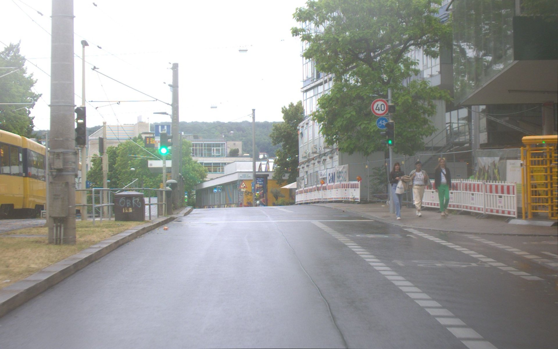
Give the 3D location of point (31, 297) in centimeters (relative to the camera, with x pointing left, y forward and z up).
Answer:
(265, 1073, -136)

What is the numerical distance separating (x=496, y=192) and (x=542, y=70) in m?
5.20

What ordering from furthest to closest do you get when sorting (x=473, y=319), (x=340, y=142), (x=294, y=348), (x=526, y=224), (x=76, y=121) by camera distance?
(x=340, y=142) → (x=526, y=224) → (x=76, y=121) → (x=473, y=319) → (x=294, y=348)

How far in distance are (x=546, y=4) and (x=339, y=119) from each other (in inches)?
963

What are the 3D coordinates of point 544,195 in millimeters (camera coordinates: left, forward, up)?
(-7270, 27041, -675)

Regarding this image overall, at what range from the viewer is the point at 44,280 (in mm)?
11844

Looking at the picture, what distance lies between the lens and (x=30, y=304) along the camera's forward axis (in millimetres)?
10688

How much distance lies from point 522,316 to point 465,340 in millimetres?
1864

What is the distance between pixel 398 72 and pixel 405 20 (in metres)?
2.60

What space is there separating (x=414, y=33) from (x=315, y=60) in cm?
551

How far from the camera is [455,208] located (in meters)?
31.4

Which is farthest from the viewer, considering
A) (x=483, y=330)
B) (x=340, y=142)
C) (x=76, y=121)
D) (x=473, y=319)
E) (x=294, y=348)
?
(x=340, y=142)

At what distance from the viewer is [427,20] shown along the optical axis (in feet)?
156

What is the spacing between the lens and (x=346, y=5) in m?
48.2

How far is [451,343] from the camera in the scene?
9.03m

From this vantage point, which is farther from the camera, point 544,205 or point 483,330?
point 544,205

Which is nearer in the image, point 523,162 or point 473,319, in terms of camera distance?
point 473,319

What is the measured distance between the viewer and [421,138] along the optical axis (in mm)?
48606

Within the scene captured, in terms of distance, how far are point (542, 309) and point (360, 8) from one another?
1485 inches

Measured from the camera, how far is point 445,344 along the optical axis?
875 centimetres

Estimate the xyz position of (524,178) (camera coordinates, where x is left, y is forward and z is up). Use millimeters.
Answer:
(-6913, 27847, -213)

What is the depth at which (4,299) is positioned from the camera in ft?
33.4

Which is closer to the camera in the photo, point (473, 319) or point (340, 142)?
point (473, 319)
